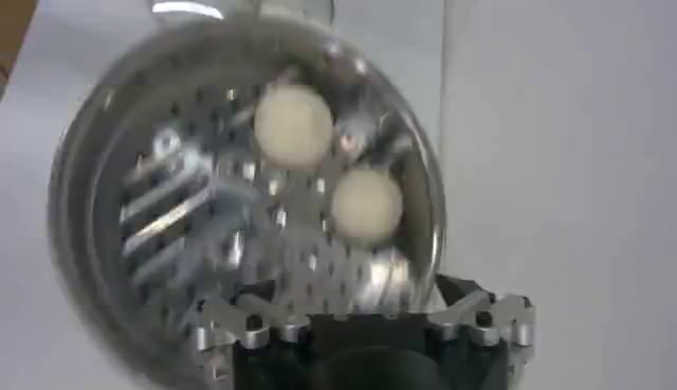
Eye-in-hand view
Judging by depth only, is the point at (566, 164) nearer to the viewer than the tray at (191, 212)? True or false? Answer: False
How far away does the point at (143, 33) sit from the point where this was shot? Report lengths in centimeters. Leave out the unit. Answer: 45.7
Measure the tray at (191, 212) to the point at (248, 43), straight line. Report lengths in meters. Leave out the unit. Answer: 0.152
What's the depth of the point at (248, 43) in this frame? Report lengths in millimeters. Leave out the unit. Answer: 300
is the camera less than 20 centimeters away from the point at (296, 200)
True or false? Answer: False
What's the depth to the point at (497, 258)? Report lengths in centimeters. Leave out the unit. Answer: 48.9
